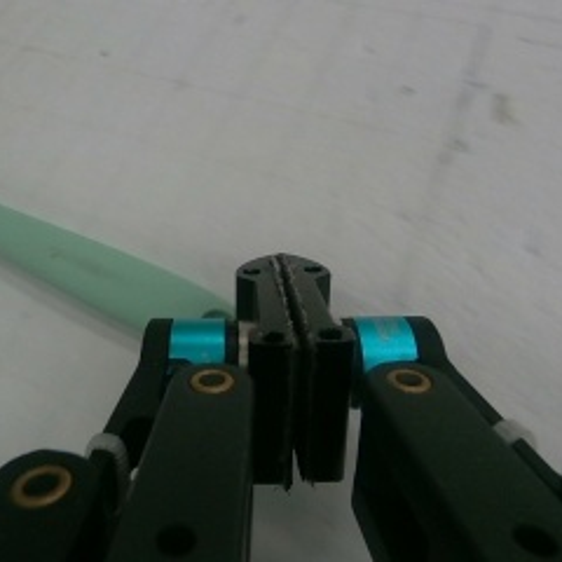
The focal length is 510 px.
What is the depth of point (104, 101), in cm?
15.3
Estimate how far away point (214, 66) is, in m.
0.154
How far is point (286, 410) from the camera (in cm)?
7.5
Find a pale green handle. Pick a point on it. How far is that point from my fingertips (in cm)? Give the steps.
Where the fingertips would meet: pixel (264, 310), depth ≈ 11.2 cm
Pale green handle: pixel (139, 293), depth ≈ 11.8 cm
Forward = object depth − fingertip depth = 11.8 − 11.2 = 0.6 cm
Right of the fingertips ≈ -2.9 cm
Down from the fingertips ≈ -0.3 cm
Straight-line distance = √(forward² + right² + down²) = √(0.6² + (-2.9)² + (-0.3)²) = 3.0 cm
